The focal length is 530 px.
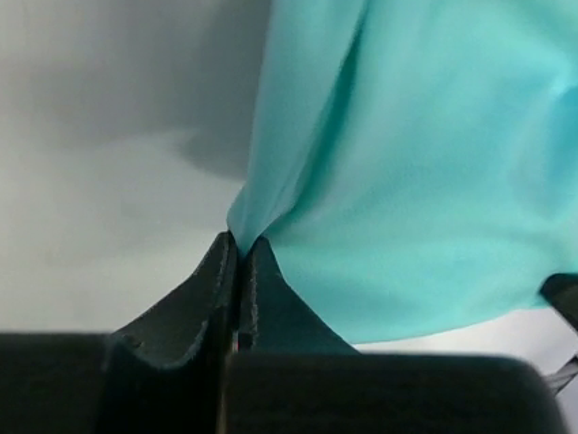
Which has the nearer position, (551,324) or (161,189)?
(161,189)

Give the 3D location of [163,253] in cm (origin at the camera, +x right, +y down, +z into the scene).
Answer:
(-5.0, 1.4, 21.2)

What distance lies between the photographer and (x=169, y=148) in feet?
0.587

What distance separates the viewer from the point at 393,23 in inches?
6.89

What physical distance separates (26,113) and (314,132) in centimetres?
9.0

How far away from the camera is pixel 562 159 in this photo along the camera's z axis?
0.256 metres

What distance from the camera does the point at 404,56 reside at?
0.185 metres

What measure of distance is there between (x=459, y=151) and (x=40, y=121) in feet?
0.523

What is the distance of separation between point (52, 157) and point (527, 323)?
485mm

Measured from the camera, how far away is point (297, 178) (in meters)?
0.179

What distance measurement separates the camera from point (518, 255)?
26.2 cm

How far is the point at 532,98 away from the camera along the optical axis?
23.3 centimetres

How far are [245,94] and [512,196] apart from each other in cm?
13.8

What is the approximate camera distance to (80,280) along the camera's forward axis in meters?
0.200

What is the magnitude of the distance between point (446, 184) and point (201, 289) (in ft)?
0.488

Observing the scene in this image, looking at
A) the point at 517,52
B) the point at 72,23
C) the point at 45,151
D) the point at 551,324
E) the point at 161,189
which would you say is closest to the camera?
the point at 72,23

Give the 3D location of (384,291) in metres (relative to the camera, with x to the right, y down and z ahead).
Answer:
(0.040, 0.031, 0.229)

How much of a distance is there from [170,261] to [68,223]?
0.049 m

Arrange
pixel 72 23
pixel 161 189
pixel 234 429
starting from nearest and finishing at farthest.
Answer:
pixel 234 429, pixel 72 23, pixel 161 189

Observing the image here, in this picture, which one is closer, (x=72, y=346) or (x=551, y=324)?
(x=72, y=346)

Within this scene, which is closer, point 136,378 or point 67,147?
point 136,378

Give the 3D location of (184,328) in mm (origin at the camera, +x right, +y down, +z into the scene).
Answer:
(-16, 17, 82)

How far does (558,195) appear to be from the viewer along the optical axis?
0.851 ft
